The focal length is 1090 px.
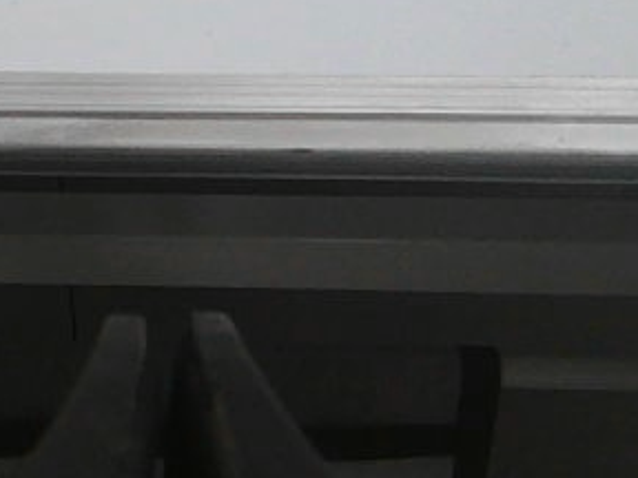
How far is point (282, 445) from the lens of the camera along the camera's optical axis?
0.297 feet

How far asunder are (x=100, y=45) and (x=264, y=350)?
0.12 metres

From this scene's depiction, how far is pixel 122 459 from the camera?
3.39 inches

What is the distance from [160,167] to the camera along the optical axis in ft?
0.79

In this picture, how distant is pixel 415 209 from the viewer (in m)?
0.26

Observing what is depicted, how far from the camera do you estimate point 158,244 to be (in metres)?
0.26

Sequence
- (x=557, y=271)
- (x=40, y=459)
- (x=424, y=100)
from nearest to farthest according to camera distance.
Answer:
(x=40, y=459) < (x=424, y=100) < (x=557, y=271)

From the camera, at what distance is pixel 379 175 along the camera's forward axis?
0.25m

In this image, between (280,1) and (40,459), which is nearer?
(40,459)

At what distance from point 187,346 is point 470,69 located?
0.15 metres

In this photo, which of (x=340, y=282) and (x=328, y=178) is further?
(x=340, y=282)

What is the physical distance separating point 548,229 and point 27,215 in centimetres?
12.1

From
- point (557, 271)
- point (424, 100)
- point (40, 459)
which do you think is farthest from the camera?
point (557, 271)

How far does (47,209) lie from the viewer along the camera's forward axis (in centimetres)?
25.0

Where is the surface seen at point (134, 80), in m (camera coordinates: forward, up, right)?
(0.243, 0.035, -0.041)

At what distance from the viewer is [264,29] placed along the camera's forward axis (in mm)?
245

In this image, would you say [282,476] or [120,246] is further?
[120,246]

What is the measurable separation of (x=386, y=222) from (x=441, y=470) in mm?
147

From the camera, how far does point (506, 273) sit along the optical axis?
0.28 meters

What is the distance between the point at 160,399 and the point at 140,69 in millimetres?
152

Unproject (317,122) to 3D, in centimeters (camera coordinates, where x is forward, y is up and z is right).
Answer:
(24.4, 2.6, 0.0)

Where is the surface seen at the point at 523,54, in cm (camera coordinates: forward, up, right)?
(24.9, 4.1, 4.5)

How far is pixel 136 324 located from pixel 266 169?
13.1cm
